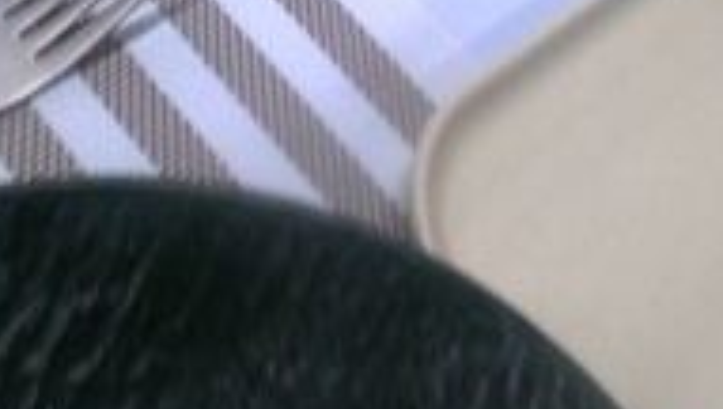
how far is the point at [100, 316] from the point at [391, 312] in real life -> 1.9 inches
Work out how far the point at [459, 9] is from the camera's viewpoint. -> 7.5 inches
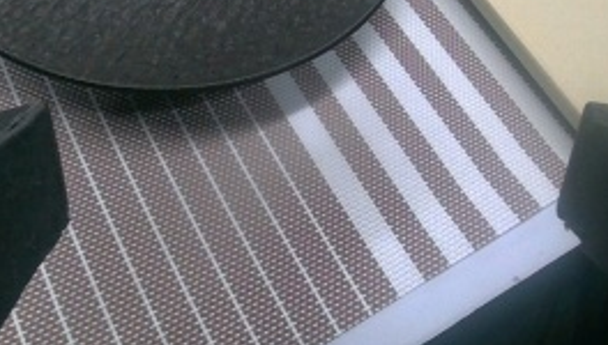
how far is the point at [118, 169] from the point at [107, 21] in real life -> 2.2 inches
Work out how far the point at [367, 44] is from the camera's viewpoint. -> 8.4 inches
